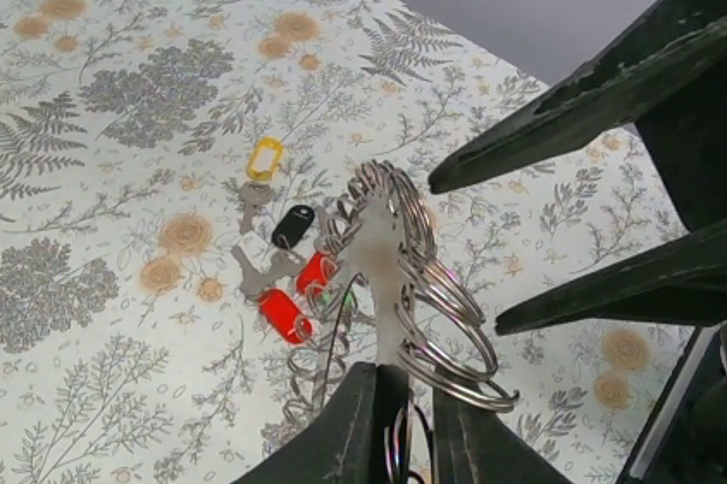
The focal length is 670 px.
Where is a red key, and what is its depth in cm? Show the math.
Location: (281, 312)
Endpoints: (264, 291), (305, 340)
Size in pixels = √((305 − 264)² + (340 − 291)²) = 64 px
Actual size ≈ 4.9 cm
Depth = focal length × actual size ÷ size in pixels = 670 × 4.9 ÷ 64 = 51.3 cm
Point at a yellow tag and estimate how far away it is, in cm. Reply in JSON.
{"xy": [262, 174], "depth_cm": 56.2}
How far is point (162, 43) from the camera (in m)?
0.633
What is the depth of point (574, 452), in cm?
47.6
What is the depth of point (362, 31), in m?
0.691
